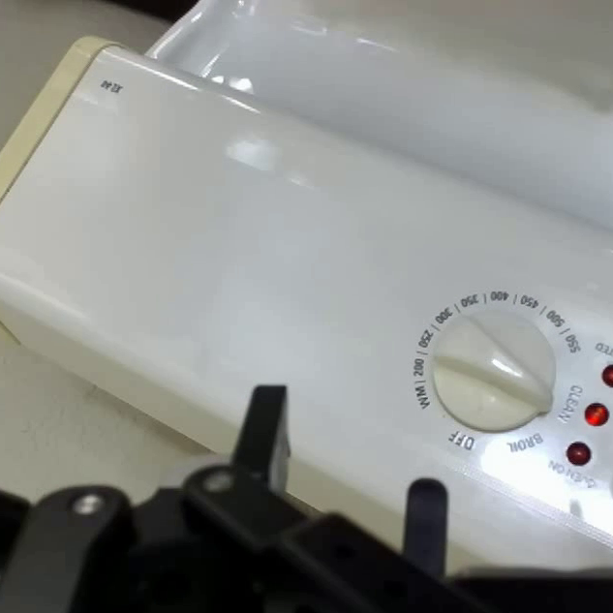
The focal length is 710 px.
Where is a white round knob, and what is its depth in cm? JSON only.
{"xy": [494, 361], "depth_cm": 29.4}
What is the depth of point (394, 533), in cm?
31.8
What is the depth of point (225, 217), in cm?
35.2
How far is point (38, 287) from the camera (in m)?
0.361
